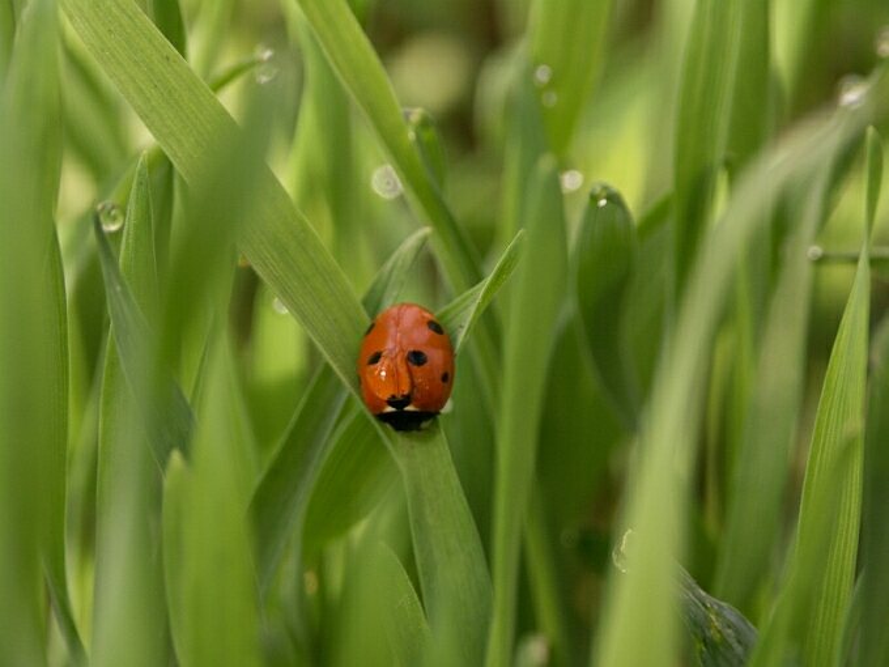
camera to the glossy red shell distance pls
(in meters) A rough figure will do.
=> 0.11 metres
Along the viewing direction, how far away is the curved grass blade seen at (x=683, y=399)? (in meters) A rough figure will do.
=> 0.09 metres
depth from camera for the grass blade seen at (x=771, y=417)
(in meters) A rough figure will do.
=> 0.12 metres
